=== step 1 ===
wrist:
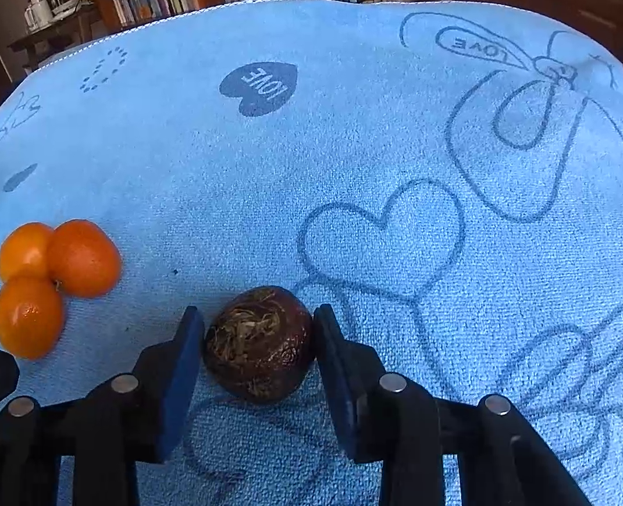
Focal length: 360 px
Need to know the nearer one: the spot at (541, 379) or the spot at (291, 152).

the spot at (541, 379)

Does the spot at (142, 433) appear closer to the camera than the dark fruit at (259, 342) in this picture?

yes

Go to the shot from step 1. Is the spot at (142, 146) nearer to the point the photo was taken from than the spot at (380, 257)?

no

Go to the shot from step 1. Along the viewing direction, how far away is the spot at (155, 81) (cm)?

27.6 cm

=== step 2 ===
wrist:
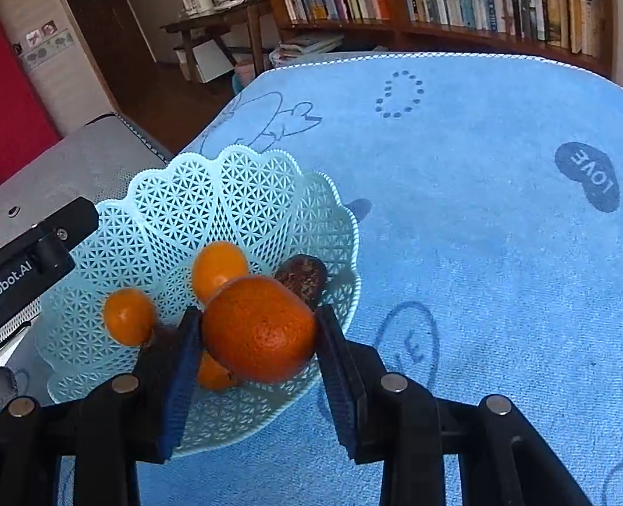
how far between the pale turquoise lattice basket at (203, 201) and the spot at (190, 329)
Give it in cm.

18.7 cm

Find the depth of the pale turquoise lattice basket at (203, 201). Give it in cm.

27.3 cm

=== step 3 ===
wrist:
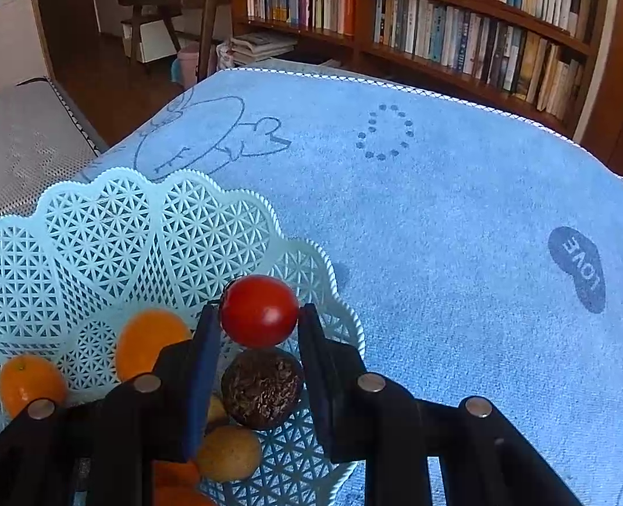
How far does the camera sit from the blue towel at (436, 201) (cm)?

26.6 cm

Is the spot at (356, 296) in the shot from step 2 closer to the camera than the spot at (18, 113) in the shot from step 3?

yes

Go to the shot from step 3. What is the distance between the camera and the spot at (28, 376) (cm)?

11.9 cm

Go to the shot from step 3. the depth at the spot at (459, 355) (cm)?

18.7 cm

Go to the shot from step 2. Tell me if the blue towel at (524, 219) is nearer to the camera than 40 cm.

yes

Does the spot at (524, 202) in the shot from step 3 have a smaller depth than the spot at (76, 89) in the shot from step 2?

yes

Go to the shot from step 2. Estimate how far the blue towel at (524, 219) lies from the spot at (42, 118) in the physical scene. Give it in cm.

338.0 cm

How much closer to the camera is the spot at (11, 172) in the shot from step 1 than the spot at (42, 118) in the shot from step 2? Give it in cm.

205.2 cm

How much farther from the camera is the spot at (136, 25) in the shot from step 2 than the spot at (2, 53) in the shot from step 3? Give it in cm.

212.1 cm

